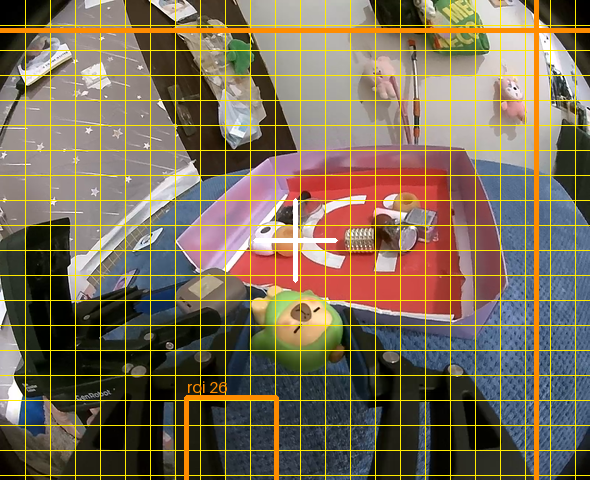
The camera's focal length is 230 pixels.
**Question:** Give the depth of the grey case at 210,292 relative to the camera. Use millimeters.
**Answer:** 149

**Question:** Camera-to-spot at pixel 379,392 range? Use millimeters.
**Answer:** 61

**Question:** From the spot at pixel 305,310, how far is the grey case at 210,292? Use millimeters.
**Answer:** 80

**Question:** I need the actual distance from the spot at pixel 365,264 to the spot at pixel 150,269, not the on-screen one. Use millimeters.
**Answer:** 383

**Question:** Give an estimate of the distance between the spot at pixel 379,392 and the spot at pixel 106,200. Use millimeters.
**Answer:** 822

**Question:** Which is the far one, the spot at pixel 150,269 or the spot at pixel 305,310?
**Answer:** spot at pixel 150,269

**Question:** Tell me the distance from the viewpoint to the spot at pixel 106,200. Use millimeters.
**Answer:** 525

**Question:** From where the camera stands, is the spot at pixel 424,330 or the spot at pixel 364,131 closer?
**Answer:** spot at pixel 424,330

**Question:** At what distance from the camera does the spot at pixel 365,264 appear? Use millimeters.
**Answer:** 220

